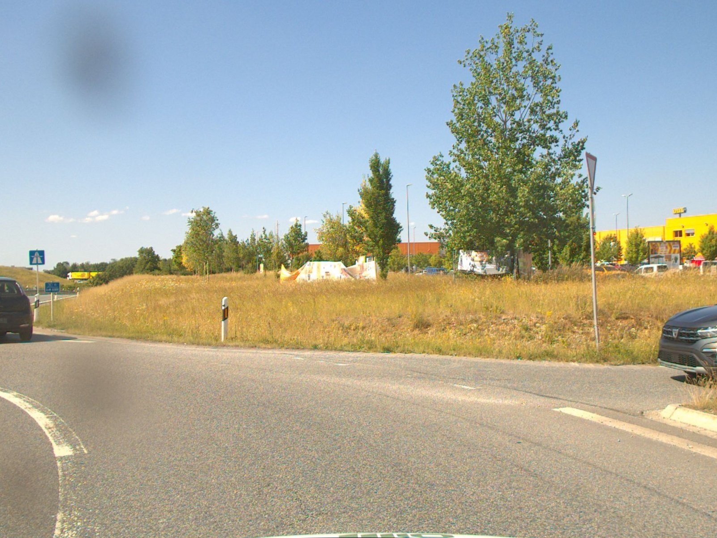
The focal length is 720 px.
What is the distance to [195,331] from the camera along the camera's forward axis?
17.6 metres

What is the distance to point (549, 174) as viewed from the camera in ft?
98.4

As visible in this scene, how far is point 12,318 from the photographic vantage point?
16.0m

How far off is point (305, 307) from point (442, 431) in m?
13.1

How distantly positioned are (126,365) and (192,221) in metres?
42.6

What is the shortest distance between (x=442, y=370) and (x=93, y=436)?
552cm

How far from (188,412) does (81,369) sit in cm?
461

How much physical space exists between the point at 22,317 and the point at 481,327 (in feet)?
34.3

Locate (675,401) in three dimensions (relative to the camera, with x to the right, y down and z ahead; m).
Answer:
(3.57, 1.42, 8.14)

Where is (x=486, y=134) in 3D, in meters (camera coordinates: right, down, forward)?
(5.51, -5.52, 31.06)

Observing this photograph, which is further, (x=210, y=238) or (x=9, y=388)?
(x=210, y=238)

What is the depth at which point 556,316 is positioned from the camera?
17016mm

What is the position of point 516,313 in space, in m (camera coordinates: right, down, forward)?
(3.76, 1.00, 17.26)

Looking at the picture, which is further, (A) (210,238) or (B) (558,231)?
(A) (210,238)

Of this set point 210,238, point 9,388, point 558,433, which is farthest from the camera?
point 210,238

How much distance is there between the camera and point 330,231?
64935 mm

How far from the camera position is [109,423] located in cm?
724

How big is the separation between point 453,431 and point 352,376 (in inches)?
142

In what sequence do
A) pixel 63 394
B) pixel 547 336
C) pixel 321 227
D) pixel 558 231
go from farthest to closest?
pixel 321 227, pixel 558 231, pixel 547 336, pixel 63 394

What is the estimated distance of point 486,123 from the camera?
96.8 feet

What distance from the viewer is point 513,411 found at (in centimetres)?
761

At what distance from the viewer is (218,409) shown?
794 centimetres

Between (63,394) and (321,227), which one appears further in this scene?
(321,227)
